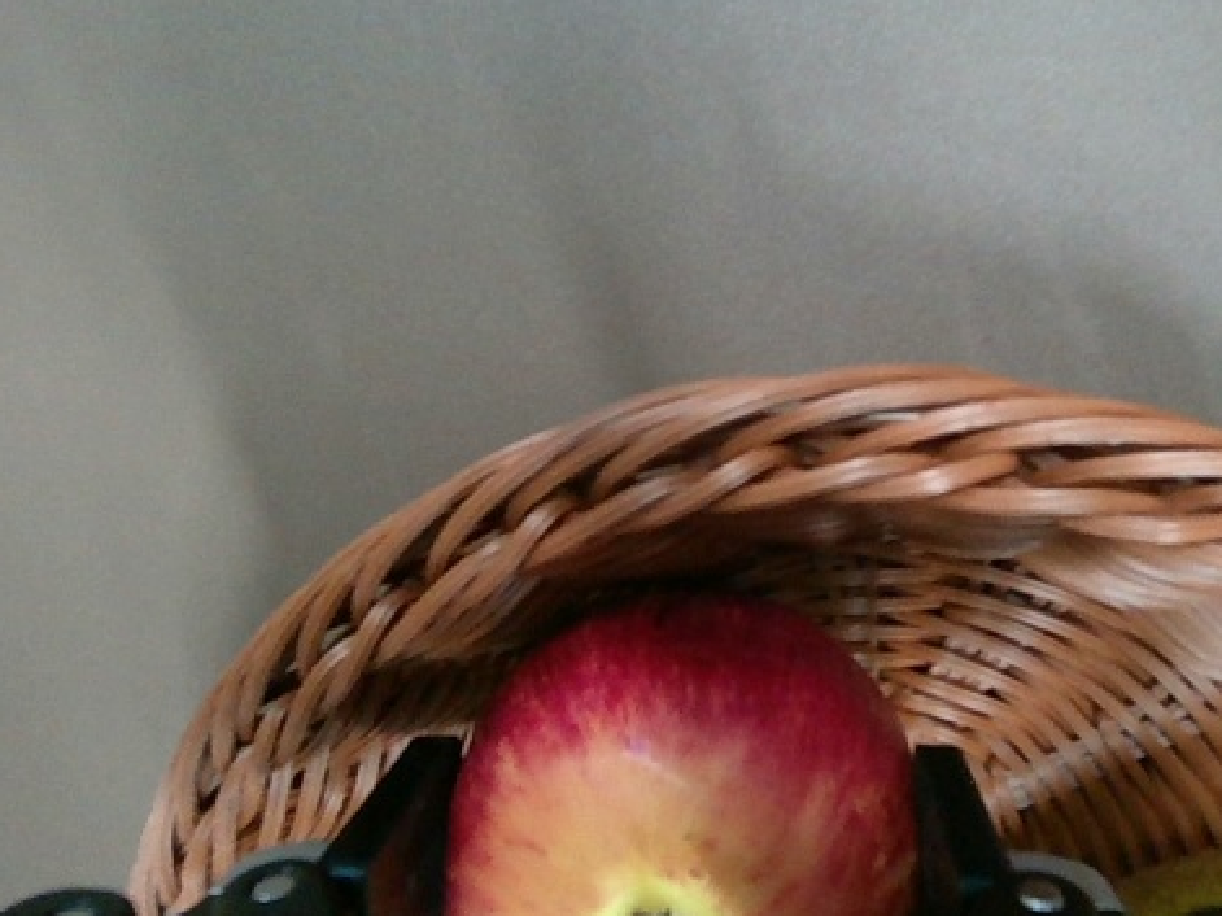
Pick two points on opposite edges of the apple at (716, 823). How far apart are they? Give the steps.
Real size ≈ 5.9 cm
Edge pixels: (452, 823), (914, 823)
Size in pixels = 914 - 452 = 462 px
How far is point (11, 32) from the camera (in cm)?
18.6
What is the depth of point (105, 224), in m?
0.191
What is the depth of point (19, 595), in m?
0.207
